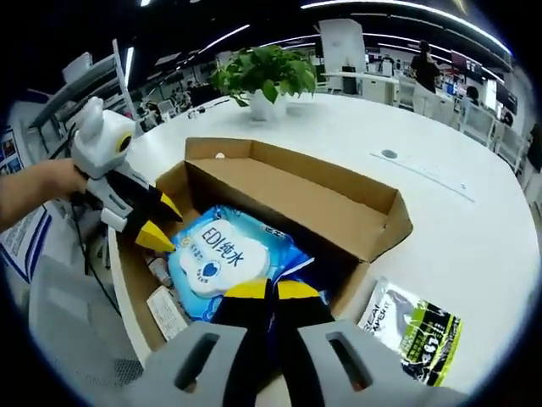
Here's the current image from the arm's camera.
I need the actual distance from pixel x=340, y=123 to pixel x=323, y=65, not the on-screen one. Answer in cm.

566.1cm

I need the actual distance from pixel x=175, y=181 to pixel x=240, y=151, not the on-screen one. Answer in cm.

14.8cm

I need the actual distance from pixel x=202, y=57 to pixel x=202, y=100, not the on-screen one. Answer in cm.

403.1cm

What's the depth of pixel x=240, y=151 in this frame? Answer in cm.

35.7cm

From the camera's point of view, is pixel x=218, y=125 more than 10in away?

yep

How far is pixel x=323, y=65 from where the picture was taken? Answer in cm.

428.9cm

